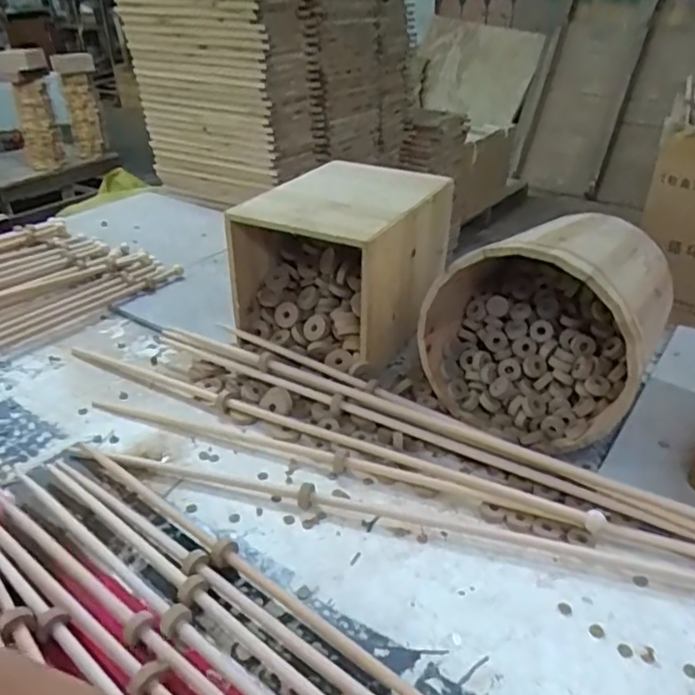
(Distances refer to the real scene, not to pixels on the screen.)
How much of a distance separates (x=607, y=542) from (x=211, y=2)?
120.0 cm

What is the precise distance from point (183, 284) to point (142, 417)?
0.352 metres

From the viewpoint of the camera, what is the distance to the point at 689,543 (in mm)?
541

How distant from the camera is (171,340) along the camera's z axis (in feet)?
2.785

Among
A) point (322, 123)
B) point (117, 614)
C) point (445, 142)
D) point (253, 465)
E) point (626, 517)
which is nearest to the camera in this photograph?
point (117, 614)

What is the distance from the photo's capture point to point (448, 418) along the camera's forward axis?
673mm

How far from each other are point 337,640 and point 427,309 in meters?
0.345

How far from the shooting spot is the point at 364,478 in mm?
629

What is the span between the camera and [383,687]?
44.3cm

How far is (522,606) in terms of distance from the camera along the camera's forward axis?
0.500 meters

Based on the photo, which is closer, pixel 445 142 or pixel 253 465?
pixel 253 465

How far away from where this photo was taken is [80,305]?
3.120ft

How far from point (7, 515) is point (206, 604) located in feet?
0.769

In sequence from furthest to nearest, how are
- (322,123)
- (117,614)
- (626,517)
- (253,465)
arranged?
(322,123) > (253,465) > (626,517) > (117,614)

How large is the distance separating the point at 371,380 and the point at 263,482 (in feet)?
0.555

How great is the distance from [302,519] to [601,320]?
38.7cm

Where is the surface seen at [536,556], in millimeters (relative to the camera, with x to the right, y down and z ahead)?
(169, 187, 544)

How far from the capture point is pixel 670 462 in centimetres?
63.6

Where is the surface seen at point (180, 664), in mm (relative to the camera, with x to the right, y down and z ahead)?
(-124, 234, 449)

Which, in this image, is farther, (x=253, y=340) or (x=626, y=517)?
(x=253, y=340)

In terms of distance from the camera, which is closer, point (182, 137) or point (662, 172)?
point (182, 137)

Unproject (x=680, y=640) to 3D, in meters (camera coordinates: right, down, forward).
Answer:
(0.259, 0.228, 0.473)

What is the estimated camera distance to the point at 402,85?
159.3 cm
